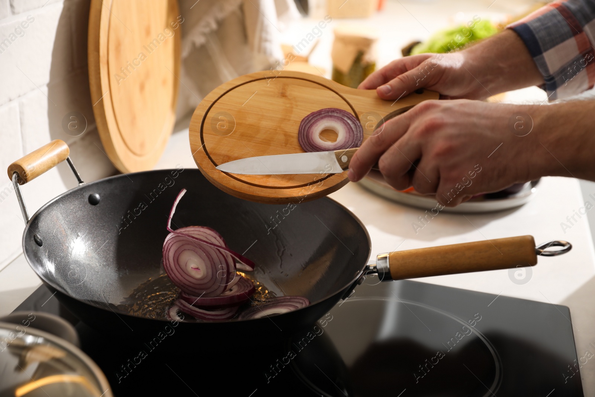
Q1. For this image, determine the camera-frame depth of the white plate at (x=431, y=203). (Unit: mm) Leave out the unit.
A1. 784

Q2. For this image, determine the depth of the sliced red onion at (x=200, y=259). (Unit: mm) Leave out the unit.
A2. 586

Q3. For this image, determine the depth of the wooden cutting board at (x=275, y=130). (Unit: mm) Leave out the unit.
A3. 617

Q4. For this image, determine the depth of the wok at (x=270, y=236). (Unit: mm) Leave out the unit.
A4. 672

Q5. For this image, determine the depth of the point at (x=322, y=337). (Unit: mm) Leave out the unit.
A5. 602

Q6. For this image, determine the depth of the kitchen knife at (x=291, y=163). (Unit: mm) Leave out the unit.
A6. 568

